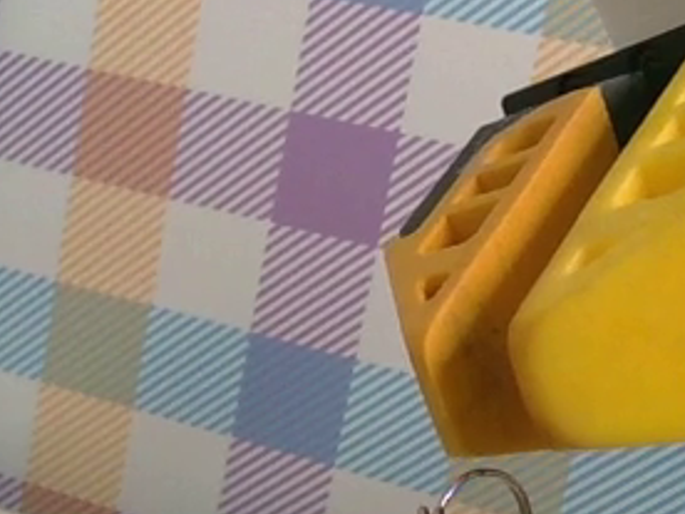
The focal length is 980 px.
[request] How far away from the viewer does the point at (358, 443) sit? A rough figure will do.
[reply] Approx. 76cm.
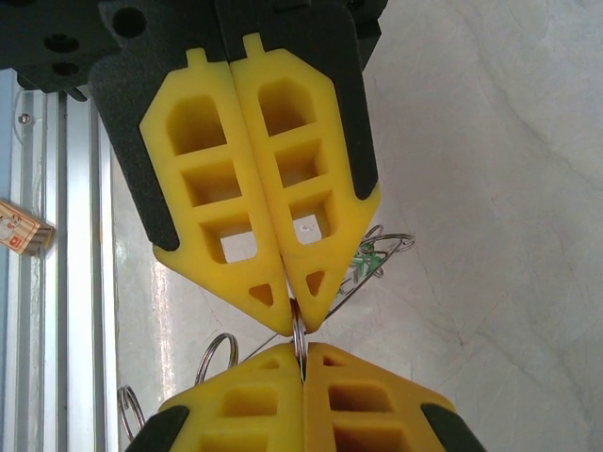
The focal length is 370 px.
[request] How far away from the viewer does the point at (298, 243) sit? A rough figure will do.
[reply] Approx. 8cm.
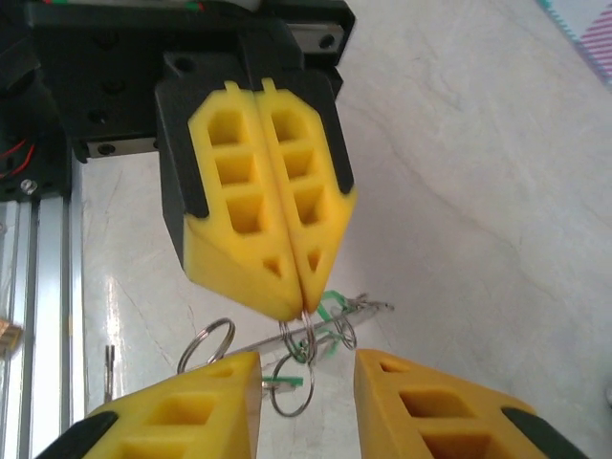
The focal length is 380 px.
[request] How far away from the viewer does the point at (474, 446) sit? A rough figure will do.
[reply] Approx. 6cm.
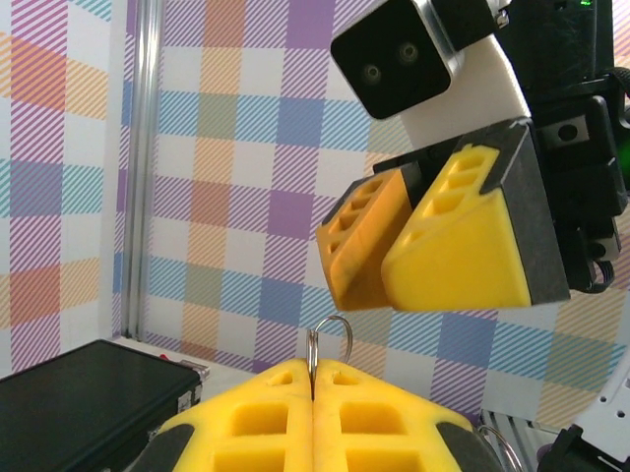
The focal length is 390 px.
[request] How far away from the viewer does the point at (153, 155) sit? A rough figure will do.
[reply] Approx. 82cm.
